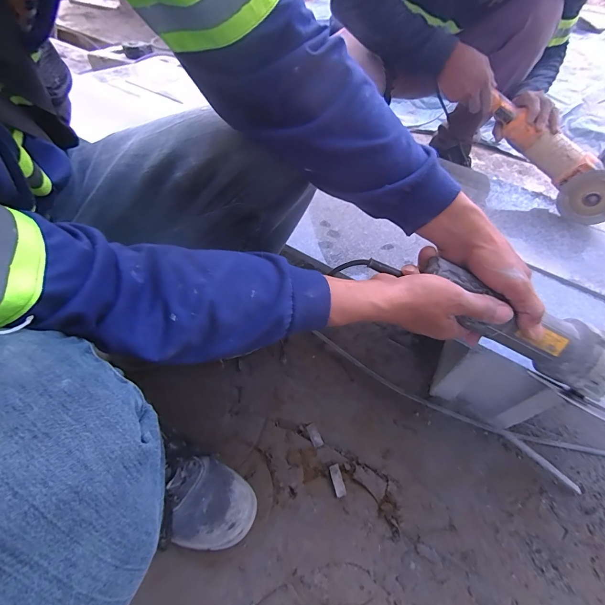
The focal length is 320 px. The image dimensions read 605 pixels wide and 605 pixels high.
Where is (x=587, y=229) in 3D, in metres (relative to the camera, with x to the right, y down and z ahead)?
(0.574, -0.148, 0.653)

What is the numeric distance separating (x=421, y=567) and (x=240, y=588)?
263 mm

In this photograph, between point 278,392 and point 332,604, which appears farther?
point 278,392

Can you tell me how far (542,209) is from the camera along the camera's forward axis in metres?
0.725

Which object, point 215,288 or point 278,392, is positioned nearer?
point 215,288

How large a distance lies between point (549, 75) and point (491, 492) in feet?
2.977

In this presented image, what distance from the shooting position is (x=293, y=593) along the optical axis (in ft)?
1.451

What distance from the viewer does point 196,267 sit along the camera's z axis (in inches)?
11.69

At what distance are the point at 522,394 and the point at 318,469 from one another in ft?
1.089

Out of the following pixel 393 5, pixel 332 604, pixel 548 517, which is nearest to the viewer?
pixel 332 604

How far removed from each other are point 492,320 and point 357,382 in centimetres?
33.6

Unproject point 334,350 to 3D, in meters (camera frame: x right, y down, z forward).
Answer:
(0.068, 0.100, 0.679)

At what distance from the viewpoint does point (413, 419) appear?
0.589 m

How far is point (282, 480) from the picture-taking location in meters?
0.523

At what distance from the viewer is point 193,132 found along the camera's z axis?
0.373m

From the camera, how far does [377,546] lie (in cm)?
48.8

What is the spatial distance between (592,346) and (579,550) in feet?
1.191

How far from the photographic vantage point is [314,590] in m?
0.446

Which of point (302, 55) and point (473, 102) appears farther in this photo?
point (473, 102)

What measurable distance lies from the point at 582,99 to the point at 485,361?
1.767m

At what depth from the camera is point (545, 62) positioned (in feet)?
2.443

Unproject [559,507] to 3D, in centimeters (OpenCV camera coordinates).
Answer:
(41.1, 32.8, 51.8)

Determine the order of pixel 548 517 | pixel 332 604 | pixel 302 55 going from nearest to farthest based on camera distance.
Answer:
pixel 302 55
pixel 332 604
pixel 548 517
